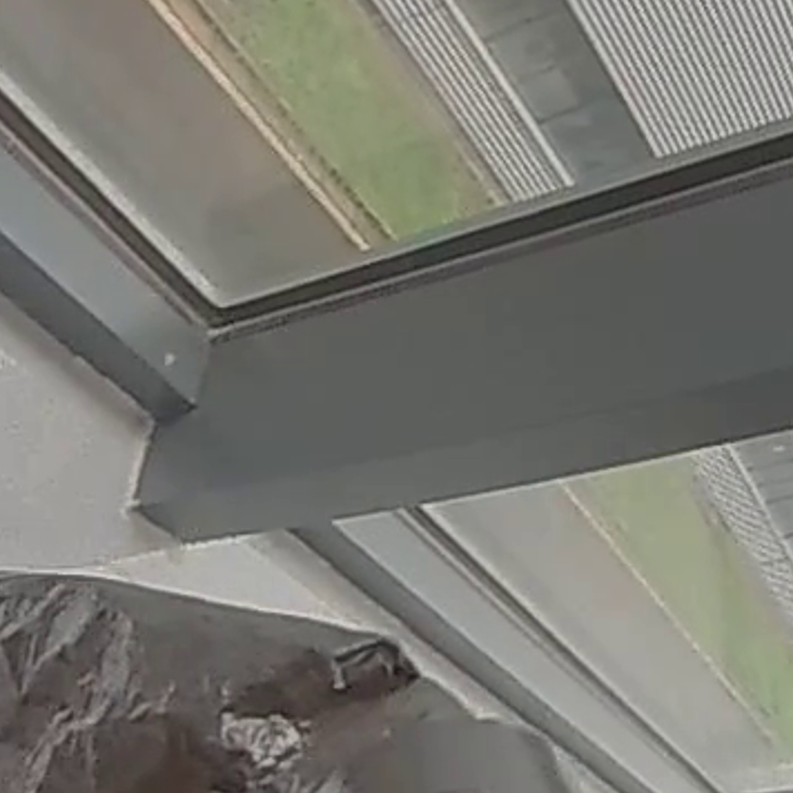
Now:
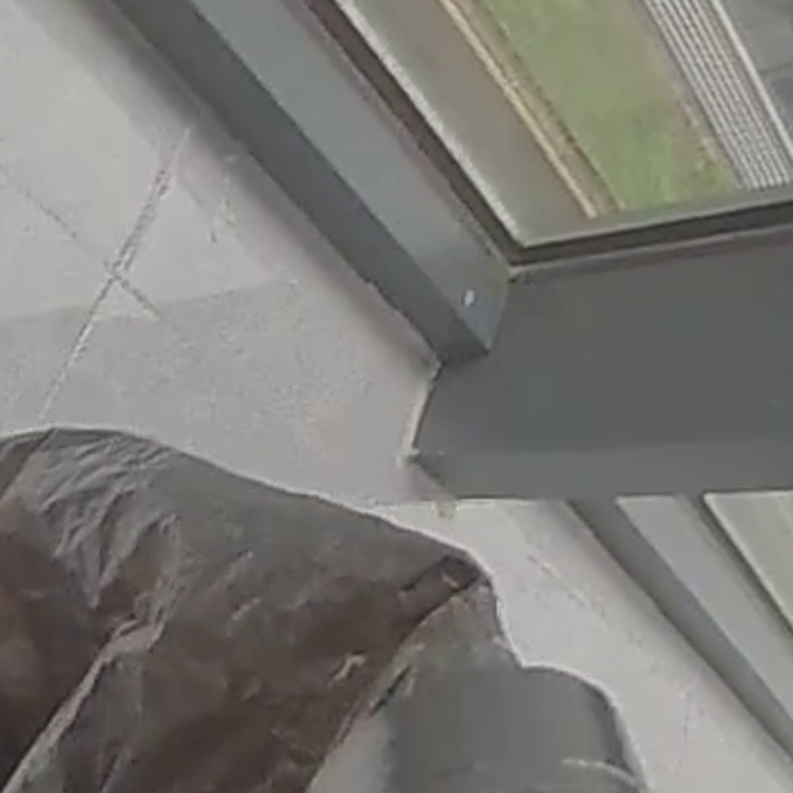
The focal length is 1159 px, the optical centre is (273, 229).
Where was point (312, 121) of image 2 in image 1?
[2, 216]
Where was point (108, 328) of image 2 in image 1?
out of view
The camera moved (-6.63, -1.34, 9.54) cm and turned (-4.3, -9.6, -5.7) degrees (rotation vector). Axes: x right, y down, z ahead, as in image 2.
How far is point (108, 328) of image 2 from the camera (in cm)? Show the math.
Same point in image 1: out of view, so can't triangulate
Depth ≈ 57.4 cm
